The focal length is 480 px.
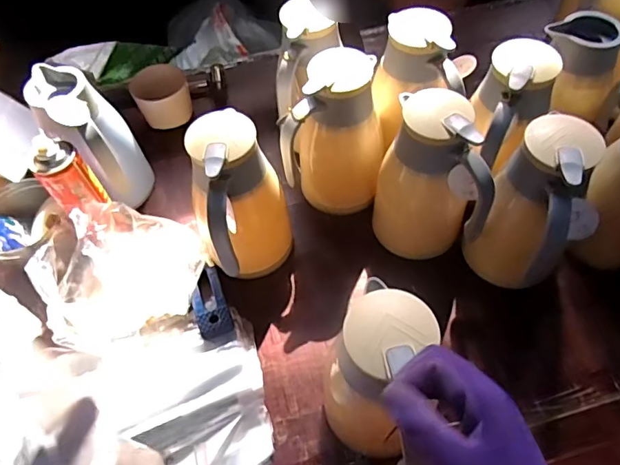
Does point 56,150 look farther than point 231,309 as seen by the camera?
No

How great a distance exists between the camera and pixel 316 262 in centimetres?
77.9

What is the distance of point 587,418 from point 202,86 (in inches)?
35.38

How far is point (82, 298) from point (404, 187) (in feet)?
1.595

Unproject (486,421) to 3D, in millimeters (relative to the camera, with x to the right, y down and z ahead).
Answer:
(107, 115, 293)

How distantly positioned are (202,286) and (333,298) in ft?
0.664

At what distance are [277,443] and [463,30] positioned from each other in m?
1.056

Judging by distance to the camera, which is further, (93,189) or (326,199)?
(326,199)

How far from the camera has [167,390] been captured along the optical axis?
68.3 centimetres

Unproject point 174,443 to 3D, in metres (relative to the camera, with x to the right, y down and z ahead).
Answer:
(-0.172, 0.268, 0.612)

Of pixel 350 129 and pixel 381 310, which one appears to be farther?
pixel 350 129

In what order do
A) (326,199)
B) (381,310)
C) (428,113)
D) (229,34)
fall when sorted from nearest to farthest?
(381,310) → (428,113) → (326,199) → (229,34)

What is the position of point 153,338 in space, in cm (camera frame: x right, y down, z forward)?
(-22.8, 15.5, 70.4)

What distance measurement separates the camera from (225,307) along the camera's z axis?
720 mm

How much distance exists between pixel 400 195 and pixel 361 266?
0.138 m

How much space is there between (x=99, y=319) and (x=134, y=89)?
0.470m

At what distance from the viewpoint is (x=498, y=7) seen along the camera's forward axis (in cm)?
119.4

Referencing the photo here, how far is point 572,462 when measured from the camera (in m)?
0.605

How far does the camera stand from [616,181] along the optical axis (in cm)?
63.8

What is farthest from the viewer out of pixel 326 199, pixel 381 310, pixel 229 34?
pixel 229 34

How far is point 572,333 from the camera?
2.265 ft

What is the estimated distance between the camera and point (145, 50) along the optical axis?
140.5cm

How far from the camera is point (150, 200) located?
0.890m
